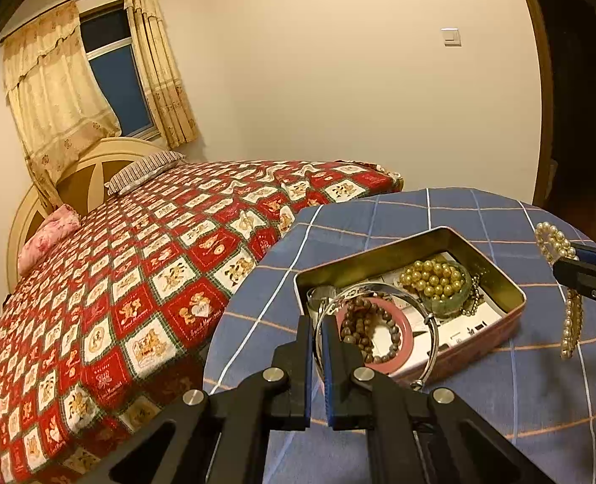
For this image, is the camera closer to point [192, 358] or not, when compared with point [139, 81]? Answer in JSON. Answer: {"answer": true}
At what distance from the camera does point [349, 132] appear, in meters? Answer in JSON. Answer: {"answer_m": 1.58}
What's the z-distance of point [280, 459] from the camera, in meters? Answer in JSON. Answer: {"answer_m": 0.15}
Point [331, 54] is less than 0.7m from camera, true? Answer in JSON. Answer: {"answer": false}
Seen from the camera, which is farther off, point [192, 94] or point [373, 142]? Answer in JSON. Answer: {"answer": "point [192, 94]"}
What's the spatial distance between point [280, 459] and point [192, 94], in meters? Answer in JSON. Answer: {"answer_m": 2.57}
